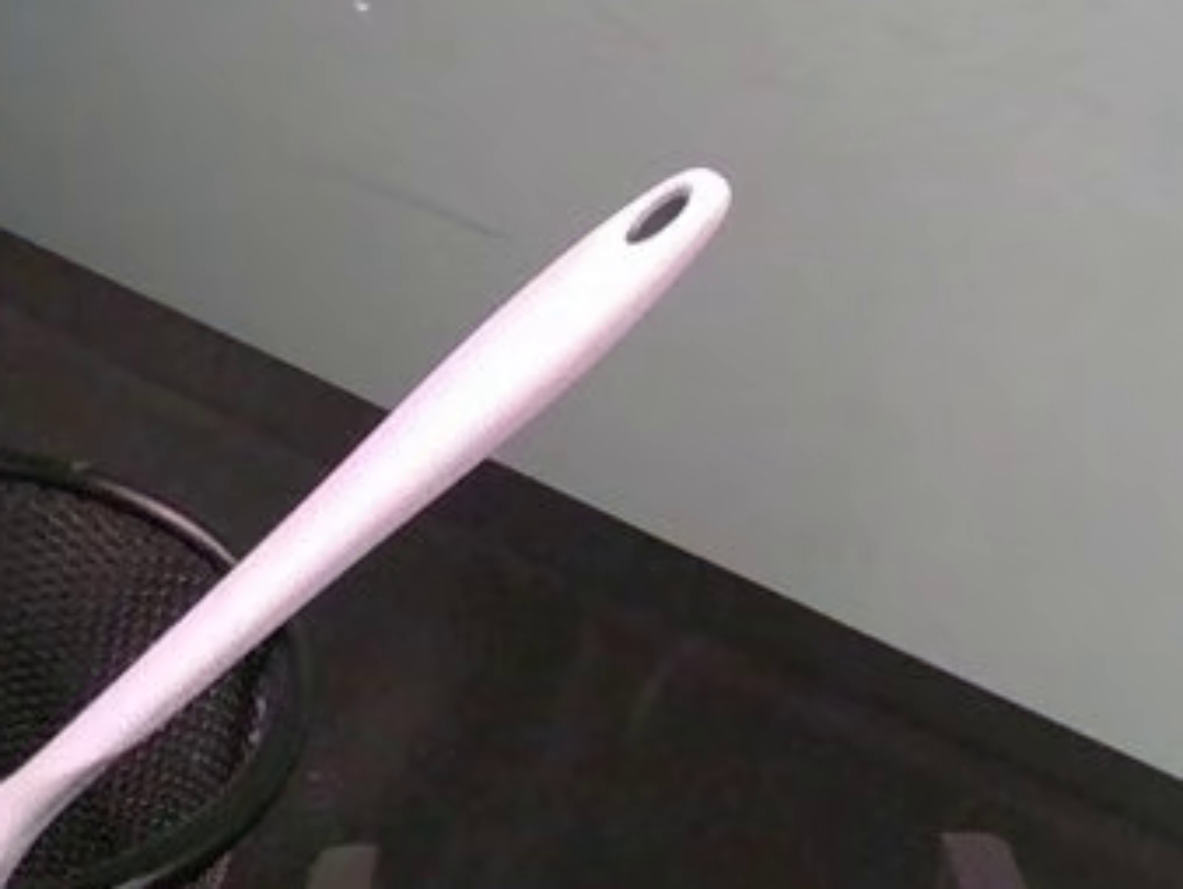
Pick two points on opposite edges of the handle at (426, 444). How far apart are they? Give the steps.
Real size ≈ 13.6 cm
Opposite edges: (32, 799), (722, 178)
Apparent size = sqrt((722 - 32)^2 + (799 - 178)^2) = 928 px
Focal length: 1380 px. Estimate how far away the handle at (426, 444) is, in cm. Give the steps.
Depth = focal length * real size / apparent size = 1380 * 13.6 / 928 = 20.2 cm
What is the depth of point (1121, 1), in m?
0.62
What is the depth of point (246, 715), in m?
0.19
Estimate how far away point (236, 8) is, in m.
0.75
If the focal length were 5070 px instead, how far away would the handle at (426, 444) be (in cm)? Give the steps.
Depth = focal length * real size / apparent size = 5070 * 13.6 / 928 = 74.3 cm
